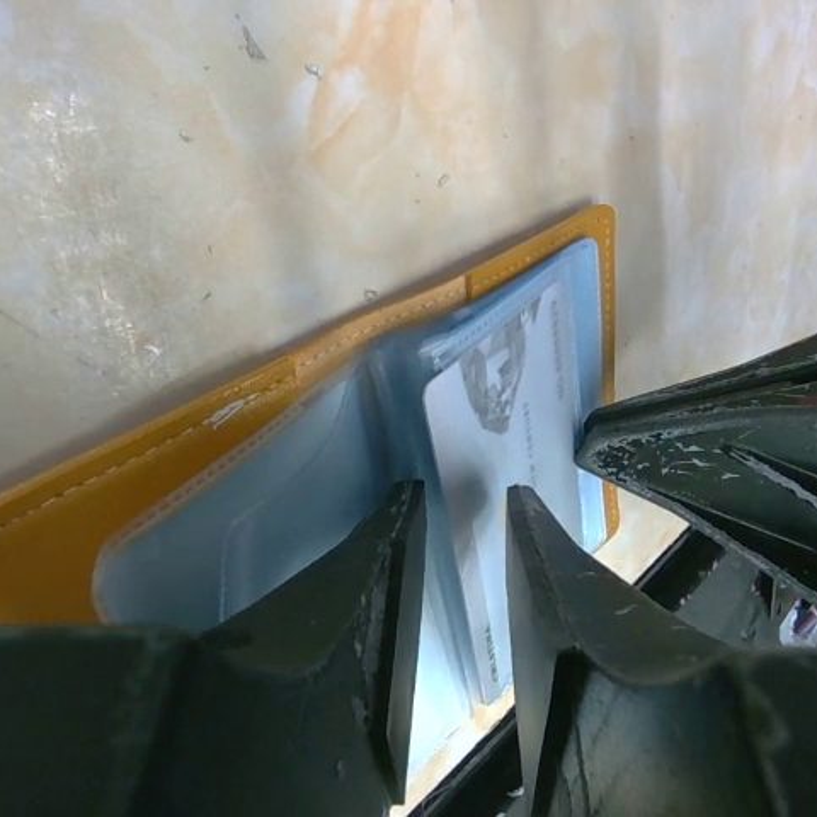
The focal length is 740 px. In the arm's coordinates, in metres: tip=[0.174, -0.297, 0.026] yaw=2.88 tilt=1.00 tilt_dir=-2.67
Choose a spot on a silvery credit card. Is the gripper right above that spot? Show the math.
Silvery credit card: pixel (499, 400)
Where the gripper would land: (448, 500)
Gap right in the image ≈ 0.016 m
Gap up in the image ≈ 0.018 m
Image right, in the arm's axes = (cos(yaw), sin(yaw)) = (cos(2.88), sin(2.88)) = (-0.966, 0.259)
Image up, in the arm's axes = (-sin(yaw), cos(yaw)) = (-0.259, -0.966)
Move = gap right · image right + gap up · image up = 0.016 · (-0.966, 0.259) + 0.018 · (-0.259, -0.966) = (-0.020, -0.013) m
Goal = tip + move = (0.174, -0.297) + (-0.020, -0.013) = (0.154, -0.310) m
Length of the move = √((-0.020)² + (-0.013)²) = 0.024 m
Lined up (within 0.02 m)? 0.024 ≥ 0.02, so no
